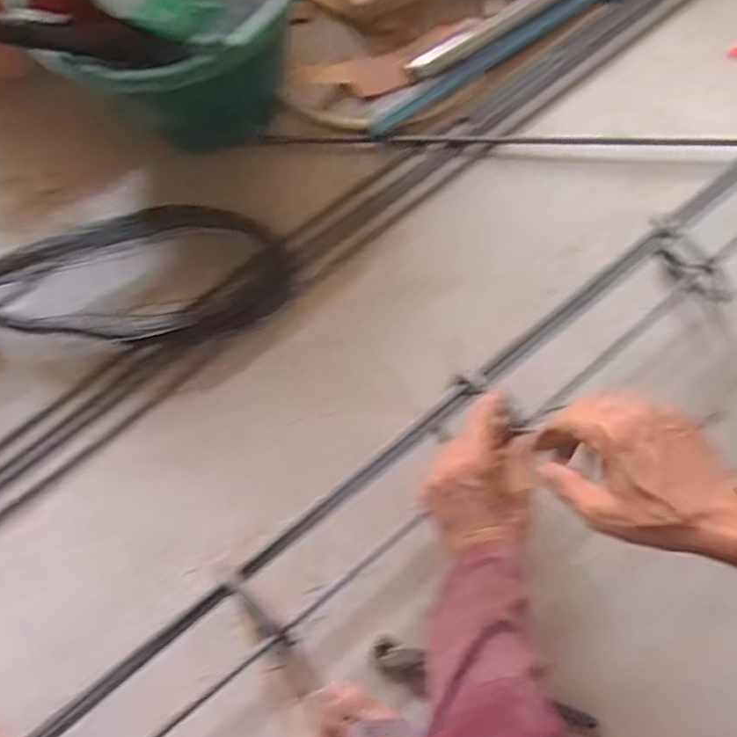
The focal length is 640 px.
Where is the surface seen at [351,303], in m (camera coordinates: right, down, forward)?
(-0.019, -0.069, 0.717)

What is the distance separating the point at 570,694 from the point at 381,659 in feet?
0.64

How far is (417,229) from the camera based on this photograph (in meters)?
0.74

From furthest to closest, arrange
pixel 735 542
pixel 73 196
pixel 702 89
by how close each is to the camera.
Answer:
pixel 702 89
pixel 73 196
pixel 735 542

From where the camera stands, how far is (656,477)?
378mm

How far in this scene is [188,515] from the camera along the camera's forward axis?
64.2cm

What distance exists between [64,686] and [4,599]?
0.10m

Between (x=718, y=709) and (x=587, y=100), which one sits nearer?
(x=718, y=709)

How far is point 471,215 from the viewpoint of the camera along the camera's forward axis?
739 millimetres

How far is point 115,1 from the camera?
56.4 cm

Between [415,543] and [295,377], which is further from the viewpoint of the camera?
[295,377]

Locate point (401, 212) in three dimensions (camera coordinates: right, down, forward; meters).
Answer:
(0.036, -0.172, 0.738)

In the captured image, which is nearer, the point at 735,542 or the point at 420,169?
the point at 735,542

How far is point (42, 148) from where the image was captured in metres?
0.77

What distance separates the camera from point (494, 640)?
0.39m

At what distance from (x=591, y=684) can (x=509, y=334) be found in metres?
0.36

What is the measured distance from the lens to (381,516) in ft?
2.14

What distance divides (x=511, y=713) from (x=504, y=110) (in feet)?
2.26

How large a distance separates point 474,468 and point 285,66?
0.51 meters

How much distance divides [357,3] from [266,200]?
259 millimetres

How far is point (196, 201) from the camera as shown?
72.4 cm

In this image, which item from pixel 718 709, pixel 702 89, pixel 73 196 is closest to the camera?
pixel 718 709

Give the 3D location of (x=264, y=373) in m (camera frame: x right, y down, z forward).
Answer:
(-0.113, 0.007, 0.696)
